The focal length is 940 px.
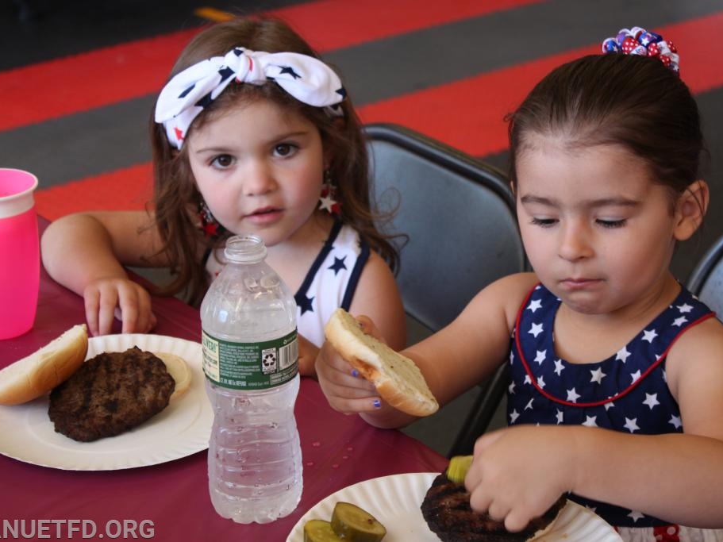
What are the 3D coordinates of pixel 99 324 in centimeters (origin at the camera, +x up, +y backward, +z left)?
(-8, -138, 39)

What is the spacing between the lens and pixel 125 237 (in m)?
1.70

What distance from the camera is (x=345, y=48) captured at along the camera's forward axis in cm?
523

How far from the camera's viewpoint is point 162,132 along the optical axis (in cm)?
163

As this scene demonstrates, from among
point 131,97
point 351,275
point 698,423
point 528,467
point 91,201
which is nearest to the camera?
point 528,467

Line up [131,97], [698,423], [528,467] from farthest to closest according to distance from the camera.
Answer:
[131,97], [698,423], [528,467]

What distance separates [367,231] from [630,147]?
652 millimetres

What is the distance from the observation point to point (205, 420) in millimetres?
1138

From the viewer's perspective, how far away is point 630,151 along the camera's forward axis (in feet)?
3.70

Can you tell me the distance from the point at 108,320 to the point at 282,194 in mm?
327

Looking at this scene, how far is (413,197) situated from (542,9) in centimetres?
448

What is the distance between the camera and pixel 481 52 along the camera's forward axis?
17.1ft

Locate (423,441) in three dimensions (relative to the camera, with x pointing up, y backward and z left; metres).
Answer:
(-0.46, -2.54, -0.17)

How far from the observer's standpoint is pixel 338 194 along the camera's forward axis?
67.5 inches

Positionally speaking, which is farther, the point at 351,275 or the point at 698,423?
the point at 351,275

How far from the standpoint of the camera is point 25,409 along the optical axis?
1149 millimetres

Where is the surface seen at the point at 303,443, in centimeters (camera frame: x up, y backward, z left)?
(-21, -112, 7)

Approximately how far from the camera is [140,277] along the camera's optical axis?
5.15ft

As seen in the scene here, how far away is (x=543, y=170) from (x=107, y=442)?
614 mm

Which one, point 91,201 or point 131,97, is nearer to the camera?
point 91,201

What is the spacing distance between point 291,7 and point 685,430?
17.2 feet

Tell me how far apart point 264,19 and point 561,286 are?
769mm

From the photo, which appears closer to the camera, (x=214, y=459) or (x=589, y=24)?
(x=214, y=459)
